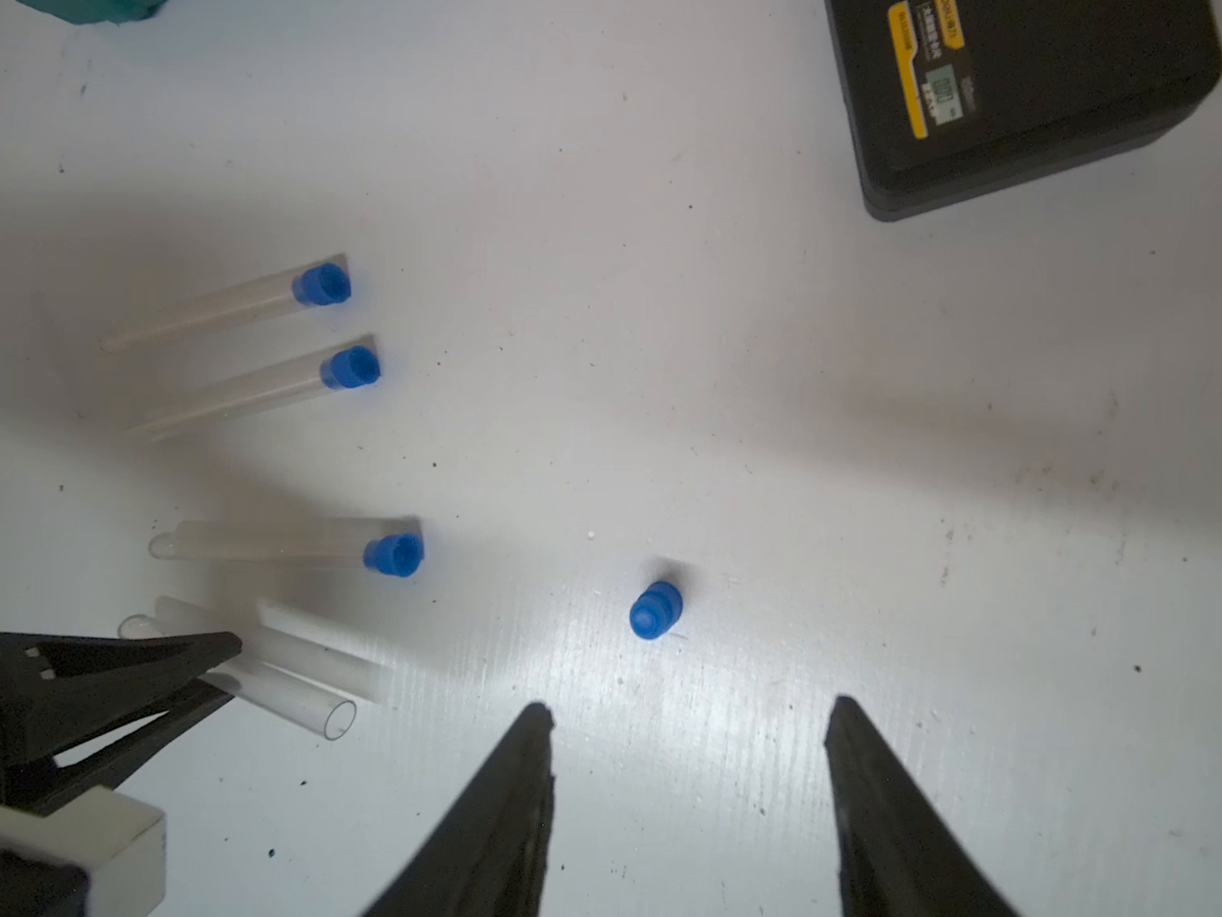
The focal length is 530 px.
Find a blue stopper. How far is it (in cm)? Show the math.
Location: (394, 555)
Endpoints: (362, 555), (423, 555)
Size in pixels = 423 − 362 = 61 px
Actual size ≈ 2.4 cm
Distance = focal length × actual size / size in pixels = 530 × 2.4 / 61 = 20.9 cm
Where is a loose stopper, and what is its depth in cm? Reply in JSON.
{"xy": [654, 611], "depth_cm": 18.7}
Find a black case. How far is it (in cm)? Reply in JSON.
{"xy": [1042, 78], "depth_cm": 14.8}
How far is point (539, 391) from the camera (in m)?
0.22
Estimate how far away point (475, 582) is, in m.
0.23
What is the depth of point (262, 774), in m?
0.26
